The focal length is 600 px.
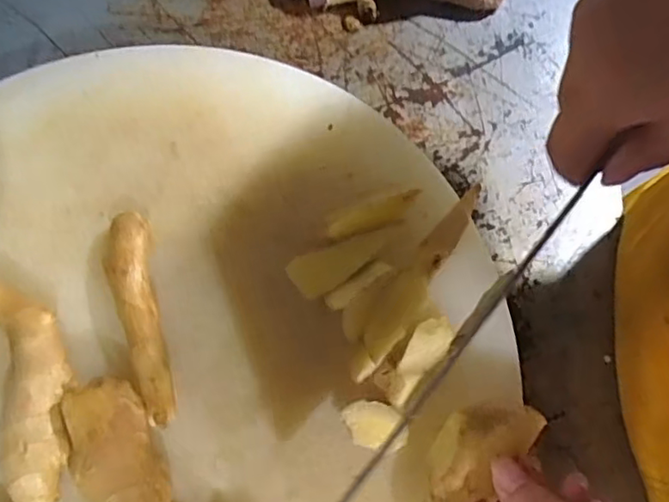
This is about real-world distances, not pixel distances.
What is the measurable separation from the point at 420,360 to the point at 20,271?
0.756 feet

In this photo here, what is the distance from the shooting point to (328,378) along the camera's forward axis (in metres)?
0.314

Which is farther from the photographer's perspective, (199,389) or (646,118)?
(199,389)

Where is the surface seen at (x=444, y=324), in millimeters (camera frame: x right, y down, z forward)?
(58, 38, 319)

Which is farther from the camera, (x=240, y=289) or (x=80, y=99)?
(x=80, y=99)

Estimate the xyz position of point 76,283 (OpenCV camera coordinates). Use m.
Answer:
(-0.147, 0.018, 0.341)

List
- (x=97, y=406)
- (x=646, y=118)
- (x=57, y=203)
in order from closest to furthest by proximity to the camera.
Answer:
(x=646, y=118) < (x=97, y=406) < (x=57, y=203)

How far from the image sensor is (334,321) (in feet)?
1.065

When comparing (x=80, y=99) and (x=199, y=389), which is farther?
(x=80, y=99)

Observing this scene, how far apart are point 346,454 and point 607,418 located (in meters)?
0.161

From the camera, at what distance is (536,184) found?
40.5 cm

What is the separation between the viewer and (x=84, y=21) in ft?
1.499

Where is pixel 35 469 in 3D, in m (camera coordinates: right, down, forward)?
(-0.140, 0.102, 0.285)

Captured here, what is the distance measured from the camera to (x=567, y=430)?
35.3cm

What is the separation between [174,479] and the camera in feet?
0.990

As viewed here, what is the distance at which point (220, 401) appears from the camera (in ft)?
1.034

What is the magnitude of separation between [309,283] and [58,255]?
5.81 inches

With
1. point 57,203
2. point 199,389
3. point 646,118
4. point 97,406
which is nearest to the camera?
point 646,118

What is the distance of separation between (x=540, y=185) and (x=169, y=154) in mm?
246

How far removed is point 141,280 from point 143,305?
13 mm

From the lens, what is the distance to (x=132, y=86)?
383mm

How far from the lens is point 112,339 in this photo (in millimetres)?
328

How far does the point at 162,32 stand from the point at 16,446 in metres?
0.317
